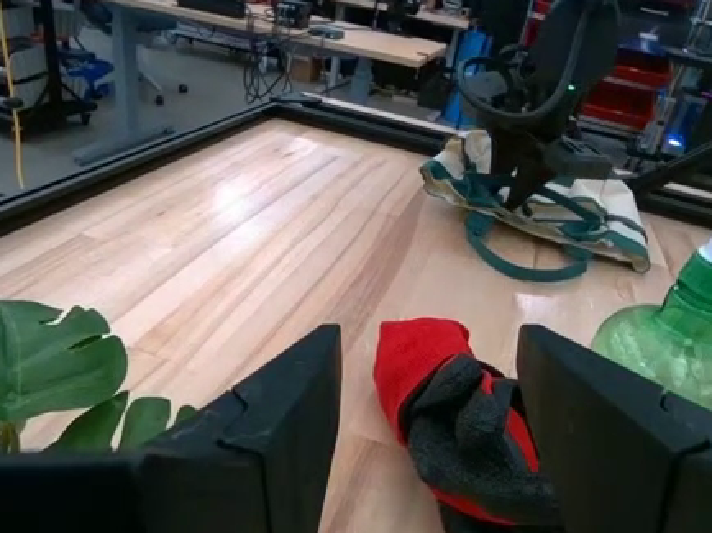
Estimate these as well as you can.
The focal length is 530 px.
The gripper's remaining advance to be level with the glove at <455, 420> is 4.1 inches.
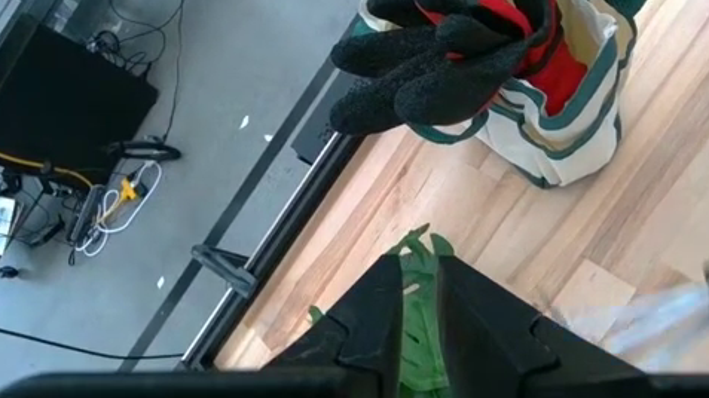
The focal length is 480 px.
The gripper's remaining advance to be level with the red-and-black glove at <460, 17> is 7.3 inches.
